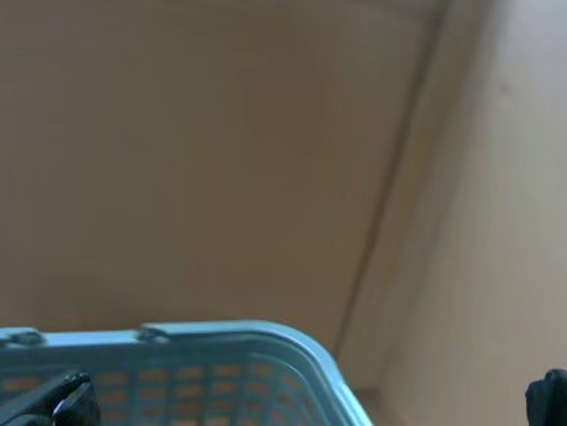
**Determine the axial distance between the fingertips and the basket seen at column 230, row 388. Measure in centimetres. Round it. Digits only.**
29

**How far does the basket sit to either side of the jaws? Measure in centimetres. Round it. Digits only. Positive means right.**
-10

